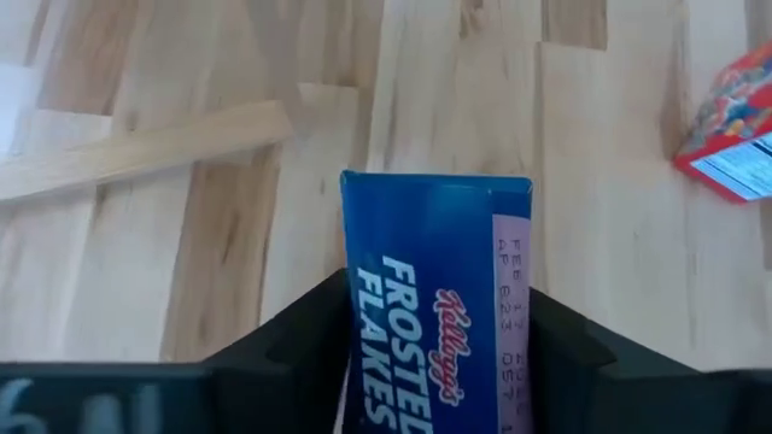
In the wrist-mounted camera's picture, how far above or below the tool's aim does the small blue cardboard cereal box at (438, 228) appear, in mm? Roughly is fine. Just the number. Use signs: + is up.
29
Looking at this photo, what's the depth of the small blue cardboard cereal box at (438, 228), in mm? Roughly is fine. Just the number.
73
